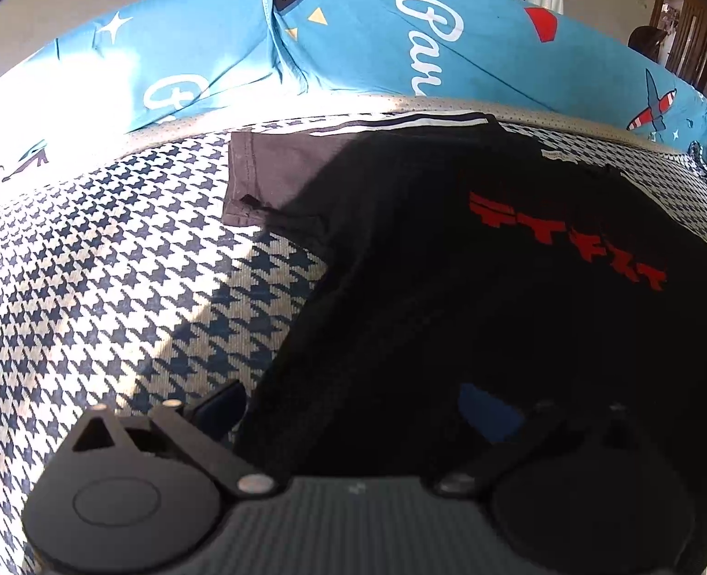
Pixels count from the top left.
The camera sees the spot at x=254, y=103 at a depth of 323 millimetres.
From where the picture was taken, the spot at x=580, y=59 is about 330 millimetres away.
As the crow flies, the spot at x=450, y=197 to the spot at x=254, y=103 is 237 millimetres.
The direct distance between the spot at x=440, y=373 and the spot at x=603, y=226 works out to 224 millimetres.
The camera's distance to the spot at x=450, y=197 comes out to 246 millimetres.
